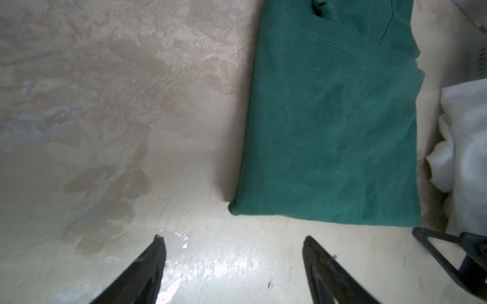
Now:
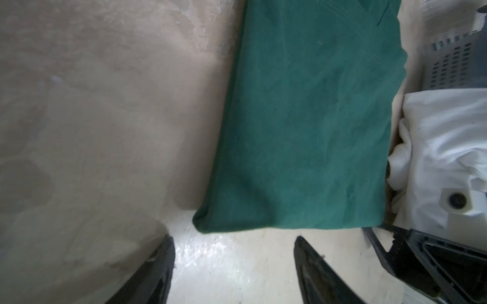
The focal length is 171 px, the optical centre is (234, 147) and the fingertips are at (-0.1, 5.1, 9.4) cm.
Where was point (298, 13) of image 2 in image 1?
[294, 54]
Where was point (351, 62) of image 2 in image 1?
[351, 77]
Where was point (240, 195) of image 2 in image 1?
[259, 188]
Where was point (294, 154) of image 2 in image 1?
[301, 158]
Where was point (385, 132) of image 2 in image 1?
[410, 132]
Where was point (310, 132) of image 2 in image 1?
[316, 140]
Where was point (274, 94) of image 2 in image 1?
[280, 115]
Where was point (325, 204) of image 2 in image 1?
[336, 198]
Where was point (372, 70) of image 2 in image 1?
[378, 79]
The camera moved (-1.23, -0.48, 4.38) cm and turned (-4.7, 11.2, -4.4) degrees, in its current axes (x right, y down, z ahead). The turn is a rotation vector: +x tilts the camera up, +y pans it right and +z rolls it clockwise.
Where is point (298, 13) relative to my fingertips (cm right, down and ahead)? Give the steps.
Match in image 1: (294, 54)
Lens distortion: small
Without the rotation = (294, 54) rotated by (4.7, -11.2, 4.4) degrees = (268, 44)
Disparity in y = 44 − 13 = 31 px
Pixels from centre = 44 − 147 = -103 px
Depth = (focal length × move down − pixels from centre × move ahead) ÷ disparity = (171 × (-0.48) − (-103) × 4.38) ÷ 31 = (-82.08 − (-451.14)) ÷ 31 = 369.06 ÷ 31 = 11.9 cm
Right of the camera ≈ 4.5 cm
Down from the camera ≈ -8.8 cm
From the fingertips = (right, down, depth) − fingertips = (4.5, -8.8, 11.9) − (-0.1, 5.1, 9.4) = (4.6, -13.9, 2.5) cm
Would the fingertips close on that exact spot? no
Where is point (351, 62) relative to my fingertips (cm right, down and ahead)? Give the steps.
Match in image 1: (351, 77)
Lens distortion: small
Without the rotation = (351, 77) rotated by (4.7, -11.2, 4.4) degrees = (315, 76)
Disparity in x = 315 − 351 = -36 px
Pixels from centre = 315 − 234 = 81 px
Depth = (focal length × move right − pixels from centre × move ahead) ÷ disparity = (171 × (-1.23) − 81 × 4.38) ÷ (-36) = (-210.33 − 354.78) ÷ (-36) = -565.11 ÷ (-36) = 15.7 cm
Right of the camera ≈ 10.9 cm
Down from the camera ≈ -7.3 cm
From the fingertips = (right, down, depth) − fingertips = (10.9, -7.3, 15.7) − (-0.1, 5.1, 9.4) = (11.0, -12.4, 6.3) cm
Would the fingertips close on that exact spot? no
